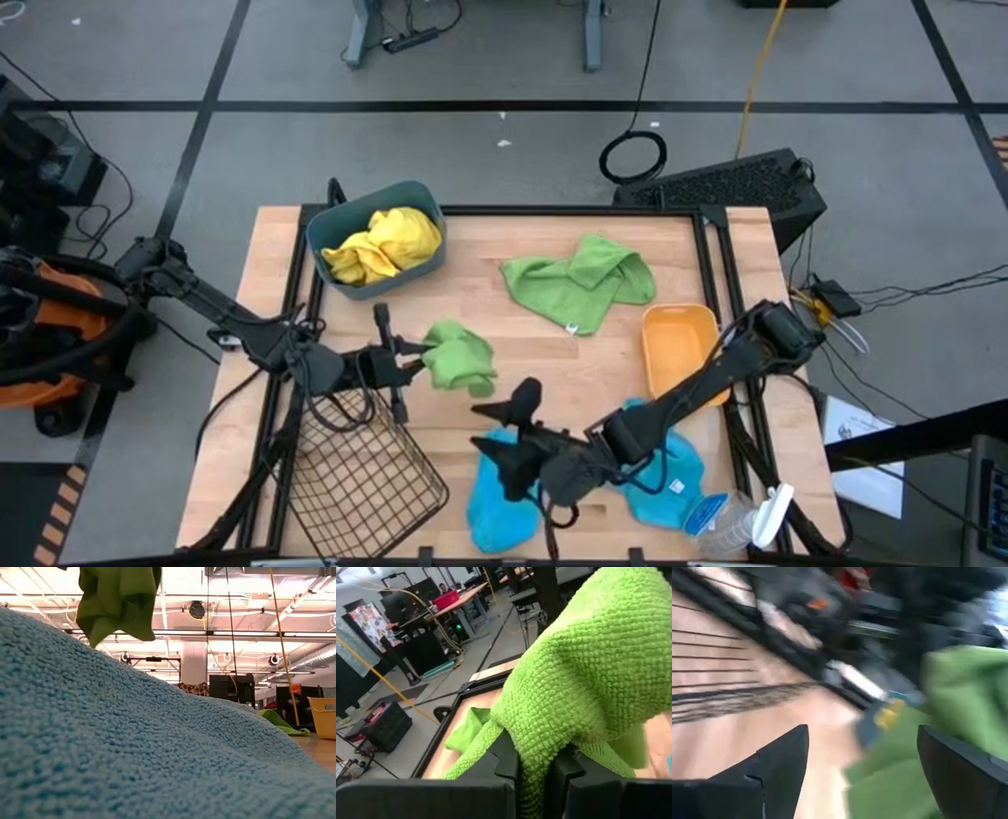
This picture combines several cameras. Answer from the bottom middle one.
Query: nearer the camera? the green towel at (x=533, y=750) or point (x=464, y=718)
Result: The green towel at (x=533, y=750)
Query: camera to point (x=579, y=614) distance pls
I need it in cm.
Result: Roughly 8 centimetres
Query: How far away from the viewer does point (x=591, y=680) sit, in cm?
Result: Roughly 8 centimetres
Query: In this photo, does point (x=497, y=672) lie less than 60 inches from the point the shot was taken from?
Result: Yes
